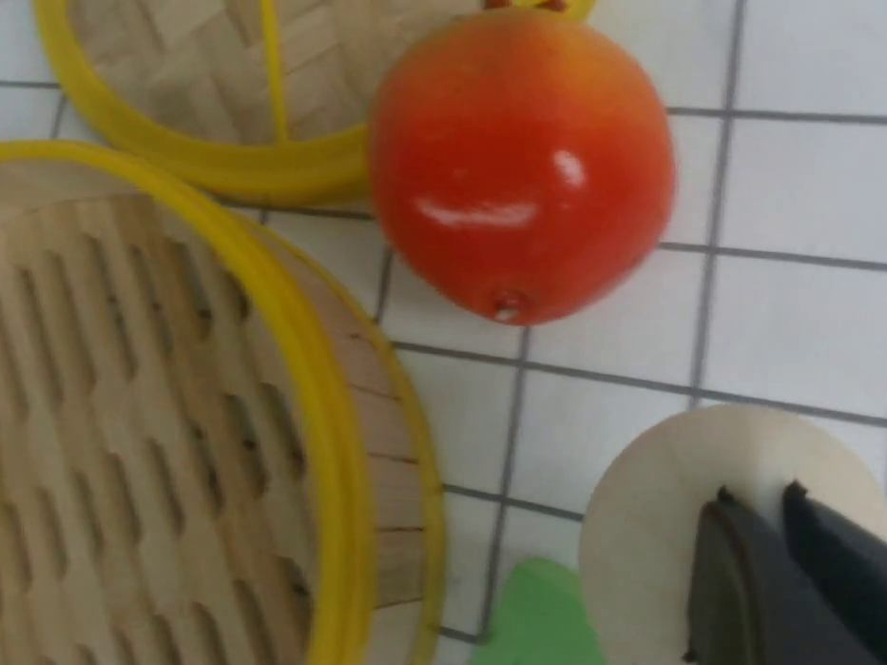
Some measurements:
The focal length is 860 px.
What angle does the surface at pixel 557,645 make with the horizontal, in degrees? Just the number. 0
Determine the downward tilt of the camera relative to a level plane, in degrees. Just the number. 68
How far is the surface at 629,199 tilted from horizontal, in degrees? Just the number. 62
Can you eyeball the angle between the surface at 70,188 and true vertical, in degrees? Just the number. 4
